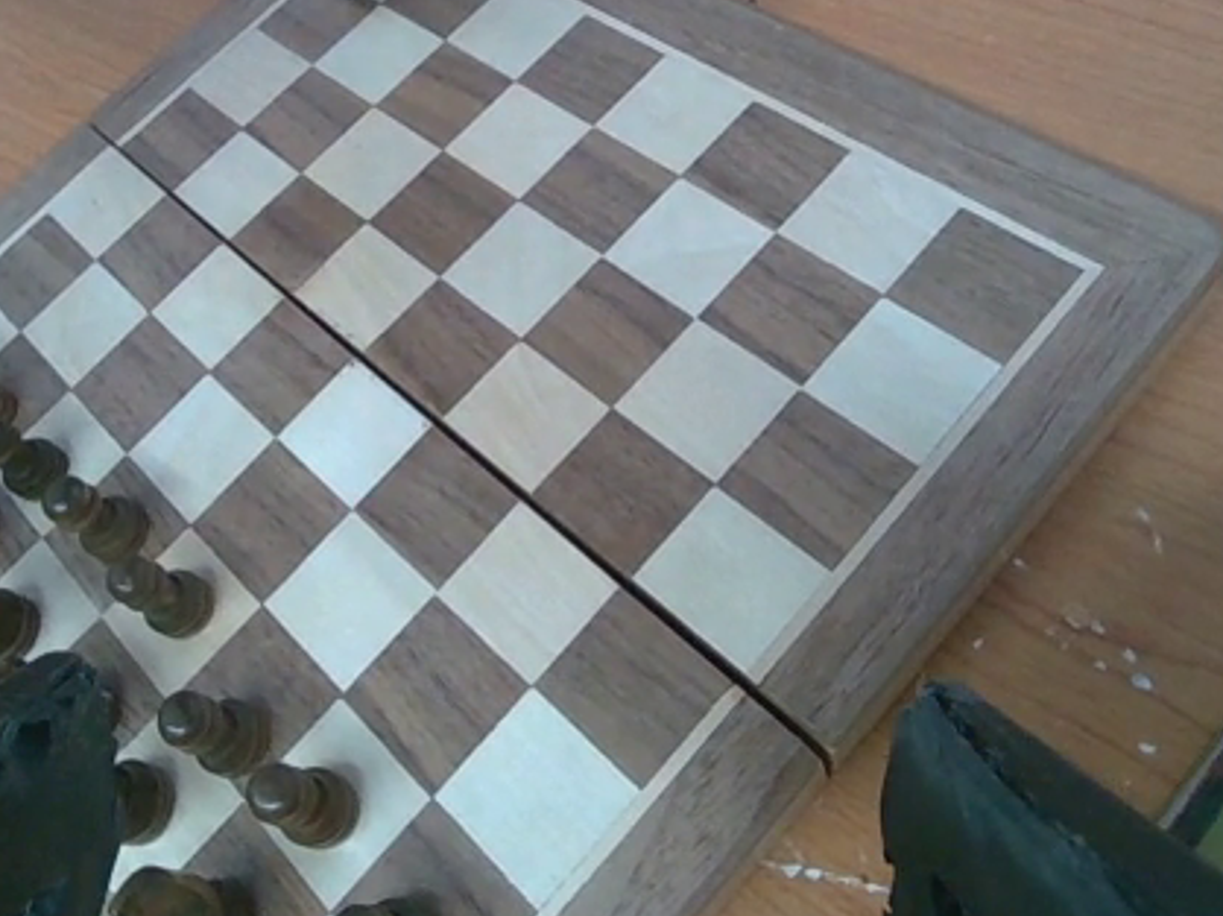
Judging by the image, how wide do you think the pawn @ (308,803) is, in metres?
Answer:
0.014 metres
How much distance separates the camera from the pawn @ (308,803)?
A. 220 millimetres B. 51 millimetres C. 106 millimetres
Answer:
A. 220 millimetres
